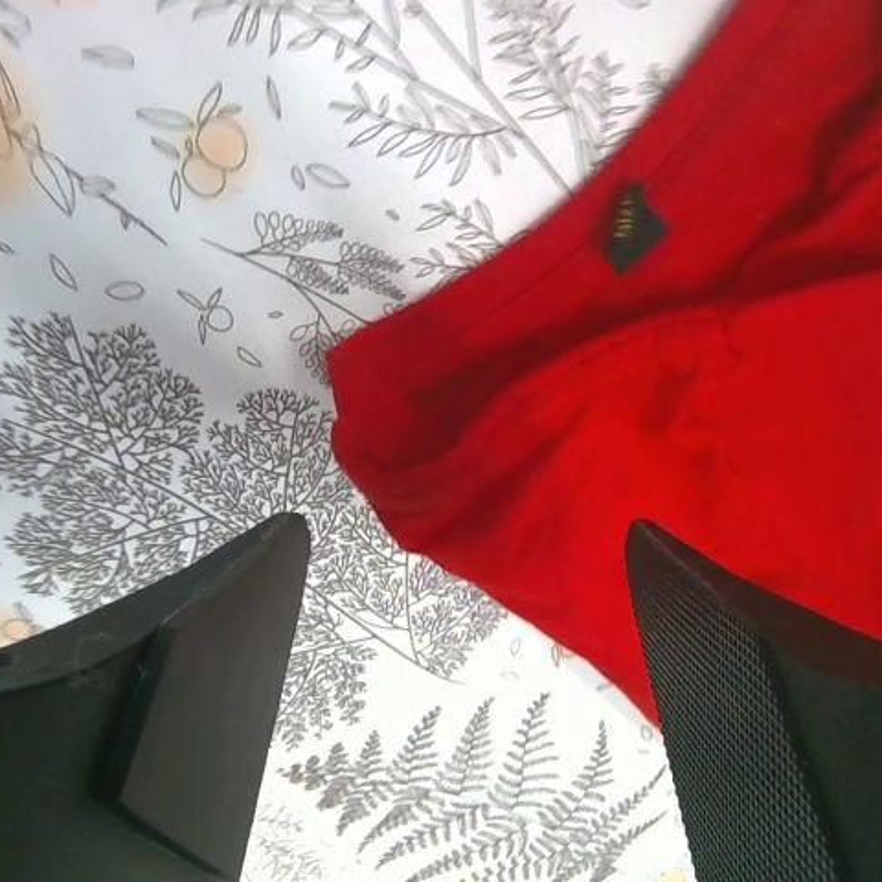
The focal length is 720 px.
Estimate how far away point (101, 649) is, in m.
0.080
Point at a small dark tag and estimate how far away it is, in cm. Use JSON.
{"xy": [638, 228], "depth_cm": 17.0}
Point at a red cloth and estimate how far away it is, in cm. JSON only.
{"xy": [818, 386], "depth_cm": 19.9}
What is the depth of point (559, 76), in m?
0.158
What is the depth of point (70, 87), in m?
0.136
